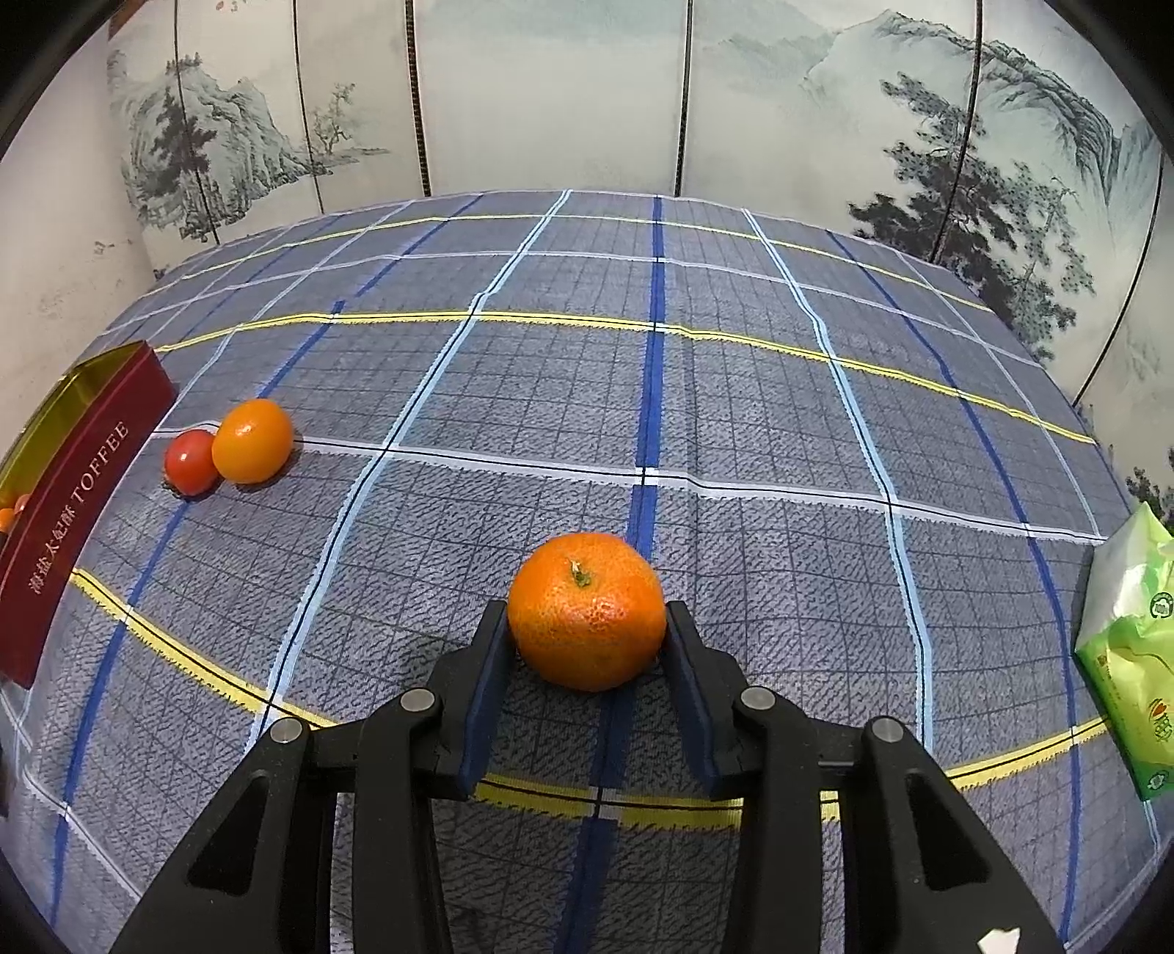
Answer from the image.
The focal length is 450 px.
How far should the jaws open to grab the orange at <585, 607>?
Just about 1.4 inches.
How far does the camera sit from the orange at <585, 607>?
I'd say 3.8 inches.
